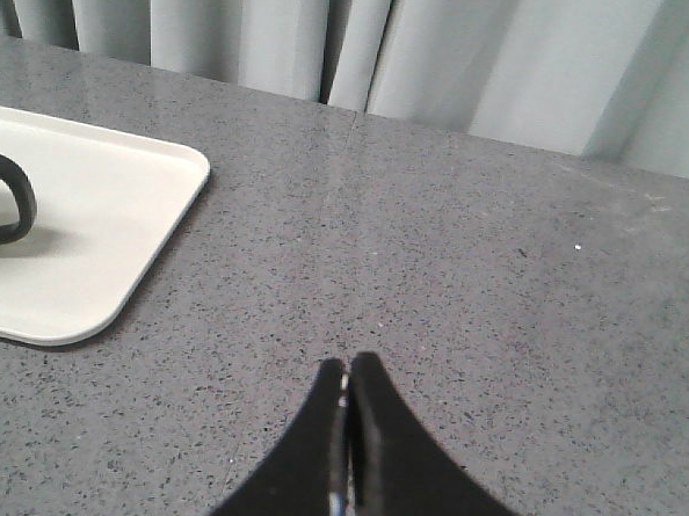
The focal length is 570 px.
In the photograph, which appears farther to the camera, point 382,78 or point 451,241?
point 382,78

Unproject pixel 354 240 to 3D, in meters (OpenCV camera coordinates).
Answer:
(0.008, -0.014, 0.440)

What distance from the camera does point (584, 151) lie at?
0.593 metres

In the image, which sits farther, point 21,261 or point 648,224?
point 648,224

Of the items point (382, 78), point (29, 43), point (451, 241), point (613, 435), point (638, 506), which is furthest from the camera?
point (29, 43)

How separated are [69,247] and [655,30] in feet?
1.705

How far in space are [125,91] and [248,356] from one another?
36.6 cm

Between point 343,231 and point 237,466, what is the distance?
0.683ft

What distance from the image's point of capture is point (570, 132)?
1.920 ft

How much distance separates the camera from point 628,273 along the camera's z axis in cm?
45.2

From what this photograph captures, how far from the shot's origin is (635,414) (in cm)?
34.5

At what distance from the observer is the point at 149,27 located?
24.64 inches

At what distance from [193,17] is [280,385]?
435 mm

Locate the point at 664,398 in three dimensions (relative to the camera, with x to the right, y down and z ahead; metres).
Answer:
(0.200, 0.087, 0.357)

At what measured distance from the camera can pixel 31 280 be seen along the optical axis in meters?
0.365

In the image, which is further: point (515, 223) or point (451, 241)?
point (515, 223)

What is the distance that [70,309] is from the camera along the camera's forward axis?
0.351 metres

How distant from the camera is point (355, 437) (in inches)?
3.61

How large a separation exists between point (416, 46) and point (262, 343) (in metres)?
0.350

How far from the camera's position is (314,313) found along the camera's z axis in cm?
37.6

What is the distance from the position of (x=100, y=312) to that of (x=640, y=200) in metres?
0.479

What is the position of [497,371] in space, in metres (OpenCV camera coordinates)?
(0.096, 0.071, 0.357)

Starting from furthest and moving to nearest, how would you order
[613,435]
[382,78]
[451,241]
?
[382,78]
[451,241]
[613,435]
